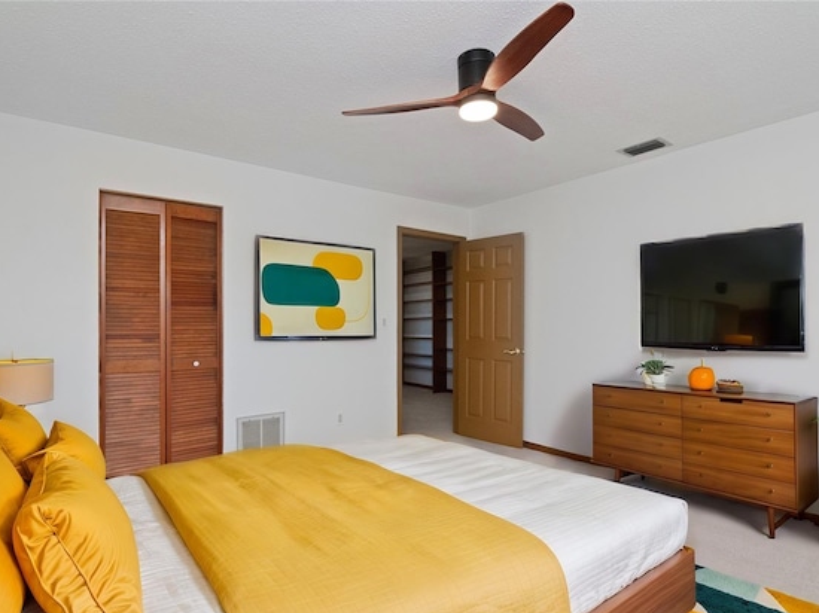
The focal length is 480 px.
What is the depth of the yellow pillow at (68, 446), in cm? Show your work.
Edges: (24, 461), (105, 460)
Actual size ≈ 29.5 cm
Apparent size = sqrt((105 - 24)^2 + (461 - 460)^2) = 81 px
Depth = focal length * actual size / apparent size = 480 * 29.5 / 81 = 174.8 cm
